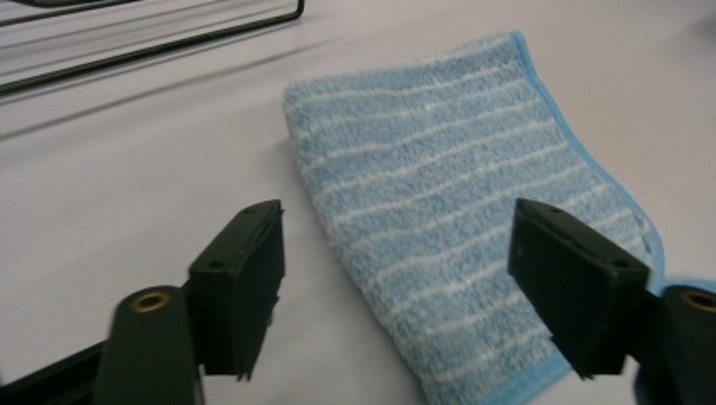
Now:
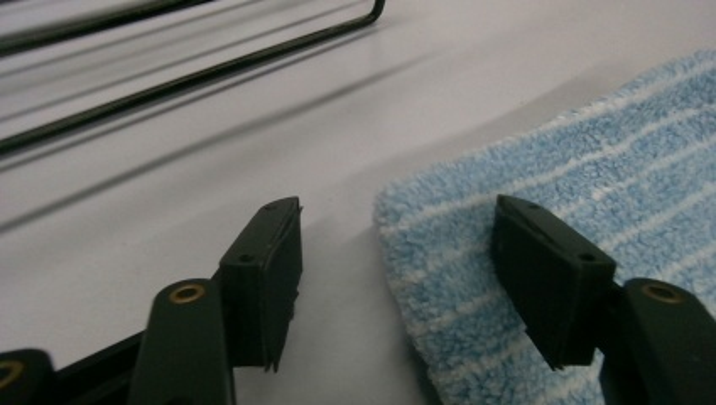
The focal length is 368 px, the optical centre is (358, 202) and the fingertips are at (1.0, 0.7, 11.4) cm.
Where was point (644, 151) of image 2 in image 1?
[462, 89]
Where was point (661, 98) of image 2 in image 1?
[474, 58]
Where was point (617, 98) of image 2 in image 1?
[444, 55]
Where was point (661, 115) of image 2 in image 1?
[475, 69]
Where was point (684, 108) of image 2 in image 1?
[491, 66]
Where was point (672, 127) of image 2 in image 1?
[483, 77]
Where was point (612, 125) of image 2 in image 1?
[440, 70]
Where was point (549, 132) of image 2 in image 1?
[399, 69]
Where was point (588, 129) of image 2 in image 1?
[425, 70]
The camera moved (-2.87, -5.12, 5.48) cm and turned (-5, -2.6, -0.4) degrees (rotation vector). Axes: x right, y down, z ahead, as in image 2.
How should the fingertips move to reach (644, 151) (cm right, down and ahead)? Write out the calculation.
Same point in image 1: (462, 89)
Lens distortion: small
Corrected for the turn = (462, 89) rotated by (5, 2.6, 0.4) degrees = (485, 52)
Parallax in x = 485 - 644 = -159 px
Pixels from centre = 485 - 358 = 127 px
Depth = (focal length * move right - pixels from centre * move ahead) / parallax = (368 * (-2.87) - 127 * 5.48) / (-159) = (-1056.16 - 695.96) / (-159) = -1752.12 / (-159) = 11.0 cm
Right of the camera = (x - centre x) * depth / focal length = (644 - 358) * 11.0 / 368 = 8.5 cm
Down from the camera = (y - centre y) * depth / focal length = (151 - 202) * 11.0 / 368 = -1.5 cm
Offset = (right, down, depth) - fingertips = (8.5, -1.5, 11.0) - (1.0, 0.7, 11.4) = (7.5, -2.2, -0.4) cm
Would closing now pinch that exact spot? no
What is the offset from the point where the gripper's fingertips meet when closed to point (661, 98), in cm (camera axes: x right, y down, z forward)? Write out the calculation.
Same point in image 1: (474, 58)
Lens distortion: small
Corrected for the turn = (474, 58) rotated by (5, 2.6, 0.4) degrees = (499, 18)
Parallax in x = 499 - 661 = -162 px
Pixels from centre = 499 - 358 = 141 px
Depth = (focal length * move right - pixels from centre * move ahead) / parallax = (368 * (-2.87) - 141 * 5.48) / (-162) = (-1056.16 - 772.68) / (-162) = -1828.84 / (-162) = 11.3 cm
Right of the camera = (x - centre x) * depth / focal length = (661 - 358) * 11.3 / 368 = 9.3 cm
Down from the camera = (y - centre y) * depth / focal length = (98 - 202) * 11.3 / 368 = -3.2 cm
Offset = (right, down, depth) - fingertips = (9.3, -3.2, 11.3) - (1.0, 0.7, 11.4) = (8.3, -3.9, -0.1) cm
Would closing now pinch that exact spot? no
